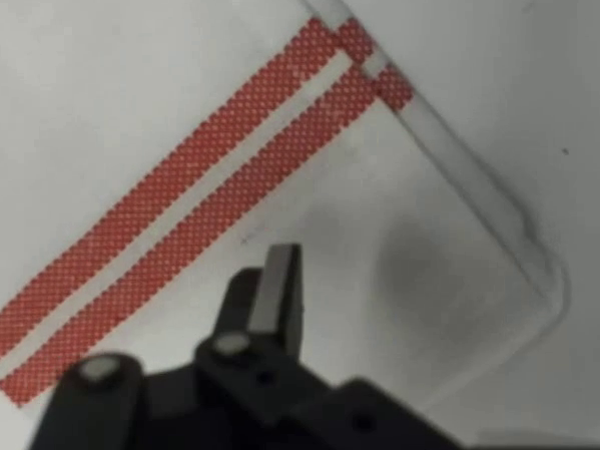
Compute the depth of point [91, 332] in camera coordinates. Answer in millimeters. Answer: about 211mm
Guess how far point [155, 344] is from the lens. Answer in millimeters. Answer: about 211mm
How far into the scene is point [73, 240], counting from the camera? Answer in millimeters. Answer: about 202mm
does the camera sit more than 500mm from point [539, 384] Answer: no
